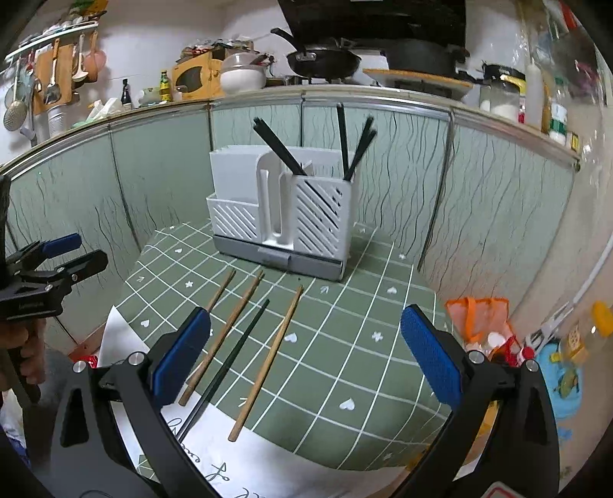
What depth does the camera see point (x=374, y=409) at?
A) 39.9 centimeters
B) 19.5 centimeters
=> B) 19.5 centimeters
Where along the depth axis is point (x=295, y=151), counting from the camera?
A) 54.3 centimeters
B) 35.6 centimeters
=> B) 35.6 centimeters
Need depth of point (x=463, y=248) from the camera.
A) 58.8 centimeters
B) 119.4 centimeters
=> A) 58.8 centimeters
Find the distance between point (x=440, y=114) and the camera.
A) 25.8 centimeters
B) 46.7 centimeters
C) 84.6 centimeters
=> B) 46.7 centimeters
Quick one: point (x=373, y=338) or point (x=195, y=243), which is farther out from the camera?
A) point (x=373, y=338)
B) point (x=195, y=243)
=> B) point (x=195, y=243)
